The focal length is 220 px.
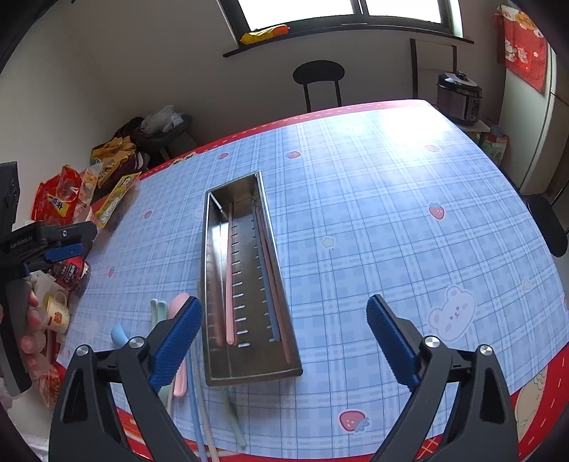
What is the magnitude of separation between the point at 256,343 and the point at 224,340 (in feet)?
0.127

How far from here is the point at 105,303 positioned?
0.320 meters

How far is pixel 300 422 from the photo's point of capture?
0.514 feet

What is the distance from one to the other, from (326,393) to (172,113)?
1.222m

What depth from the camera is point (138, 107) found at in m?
0.952

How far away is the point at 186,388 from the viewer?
0.643 feet

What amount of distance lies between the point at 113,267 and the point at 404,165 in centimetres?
60.7

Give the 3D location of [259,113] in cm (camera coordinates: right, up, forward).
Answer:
(-14.0, 70.9, 111.9)

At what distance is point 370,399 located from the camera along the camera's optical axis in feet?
0.503

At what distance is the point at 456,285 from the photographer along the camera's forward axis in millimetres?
185

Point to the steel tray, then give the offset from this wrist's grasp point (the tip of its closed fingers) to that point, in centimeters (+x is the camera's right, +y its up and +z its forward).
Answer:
(213, 284), offset (-8.7, -2.2, 12.2)

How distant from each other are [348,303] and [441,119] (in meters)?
0.474

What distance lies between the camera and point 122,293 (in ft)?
1.054

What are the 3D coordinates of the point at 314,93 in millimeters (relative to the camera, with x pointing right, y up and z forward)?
(168, 770, 986)

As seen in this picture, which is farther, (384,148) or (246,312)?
(384,148)

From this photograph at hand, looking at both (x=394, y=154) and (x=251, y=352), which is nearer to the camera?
(x=251, y=352)

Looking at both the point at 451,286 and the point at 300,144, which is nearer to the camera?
the point at 451,286

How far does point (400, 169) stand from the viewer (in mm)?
303
